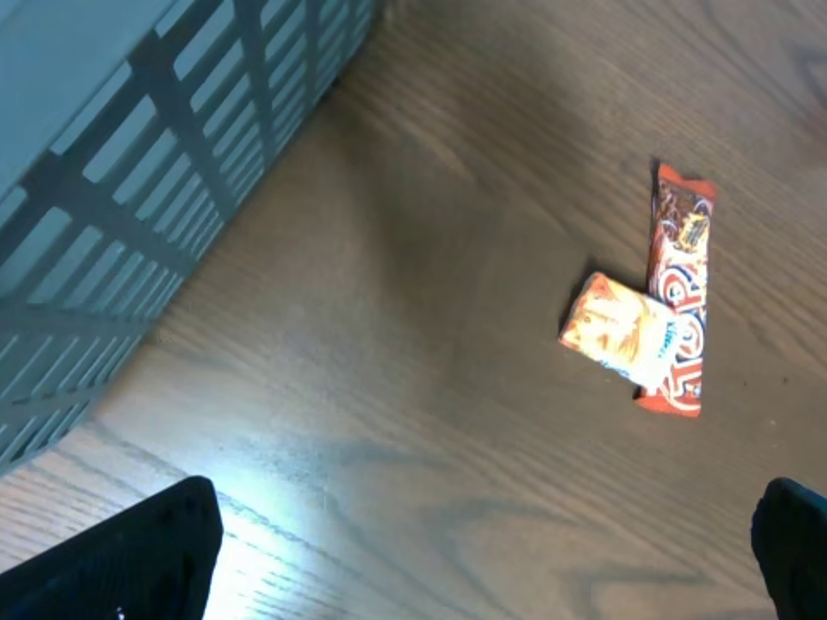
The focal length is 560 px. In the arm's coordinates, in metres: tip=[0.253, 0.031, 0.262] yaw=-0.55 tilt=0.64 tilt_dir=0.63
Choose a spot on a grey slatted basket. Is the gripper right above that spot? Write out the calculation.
Grey slatted basket: at (57, 274)
Where the gripper would land: (363, 417)
Error right in the picture ≈ -0.109 m
Error up in the picture ≈ 0.053 m
Picture right, in the arm's axes = (cos(yaw), sin(yaw)) = (cos(-0.55), sin(-0.55)) = (0.853, -0.523)
Picture up, in the arm's axes = (-sin(yaw), cos(yaw)) = (0.523, 0.853)
Move = error right · picture right + error up · picture up = -0.109 · (0.853, -0.523) + 0.053 · (0.523, 0.853) = (-0.065, 0.102) m
Goal = tip + move = (0.253, 0.031) + (-0.065, 0.102) = (0.188, 0.133) m
Length of the move = √((-0.065)² + 0.102²) = 0.121 m
Lined up (within 0.02 m)? 0.121 ≥ 0.02, so no
